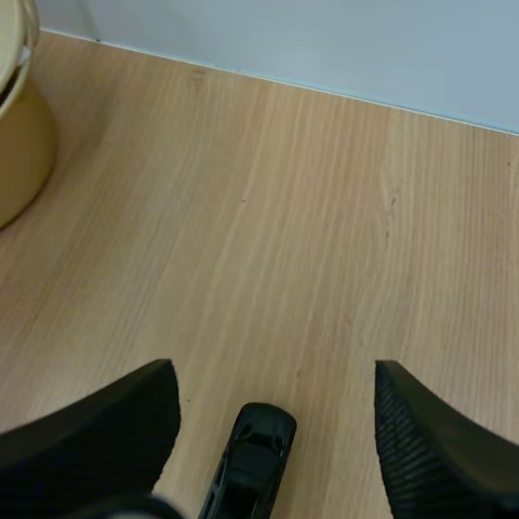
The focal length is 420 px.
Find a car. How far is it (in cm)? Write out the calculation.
Position in the image: (250, 460)
Edge pixels: (222, 456), (281, 478)
Size in the image = √((281 − 222)² + (478 − 456)²) = 63 px
Actual size ≈ 2.6 cm
Distance = focal length × actual size ÷ size in the image = 420 × 2.6 ÷ 63 = 17.3 cm
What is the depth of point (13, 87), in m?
0.175
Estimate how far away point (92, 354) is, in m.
0.204
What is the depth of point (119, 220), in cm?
23.3
